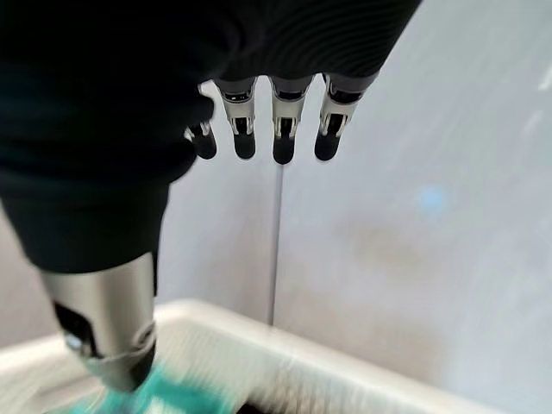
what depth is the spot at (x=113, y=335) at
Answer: 72 millimetres
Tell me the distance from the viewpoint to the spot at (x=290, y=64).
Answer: 78 millimetres
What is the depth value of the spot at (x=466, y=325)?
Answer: 432 millimetres
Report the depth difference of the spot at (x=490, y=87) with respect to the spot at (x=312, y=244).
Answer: -160 millimetres
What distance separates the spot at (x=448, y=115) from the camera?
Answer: 456 millimetres
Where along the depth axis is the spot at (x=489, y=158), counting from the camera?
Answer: 425 millimetres
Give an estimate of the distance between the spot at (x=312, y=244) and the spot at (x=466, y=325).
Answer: 288 millimetres
